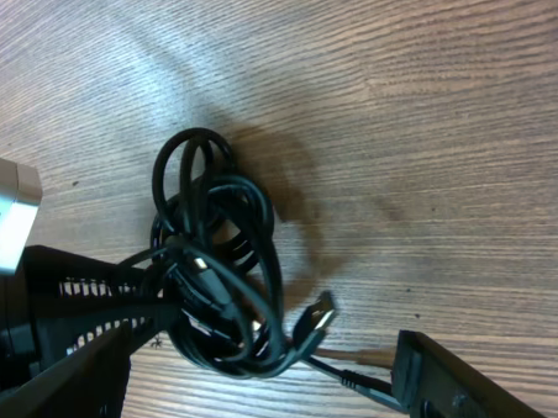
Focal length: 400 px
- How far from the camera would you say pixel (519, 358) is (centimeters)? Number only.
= 19.5
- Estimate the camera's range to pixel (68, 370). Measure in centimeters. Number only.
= 7.0
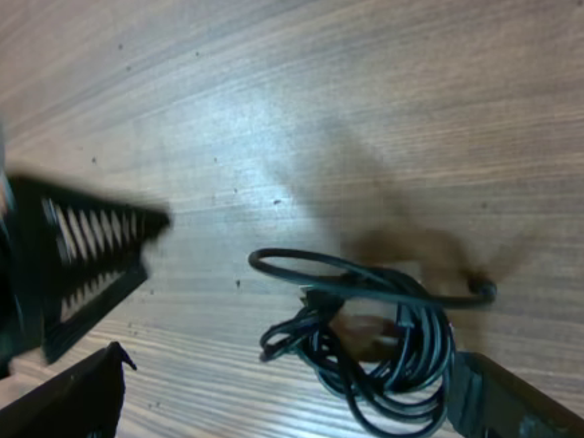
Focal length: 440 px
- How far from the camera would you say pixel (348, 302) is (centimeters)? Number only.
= 33.4
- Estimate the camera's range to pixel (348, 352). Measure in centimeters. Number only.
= 33.4
